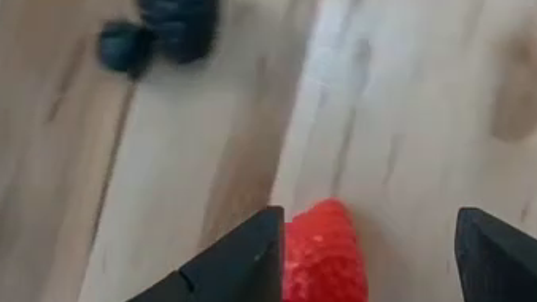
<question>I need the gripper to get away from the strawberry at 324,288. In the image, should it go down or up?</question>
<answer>Up</answer>
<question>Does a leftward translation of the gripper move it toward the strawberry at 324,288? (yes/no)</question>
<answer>Yes</answer>
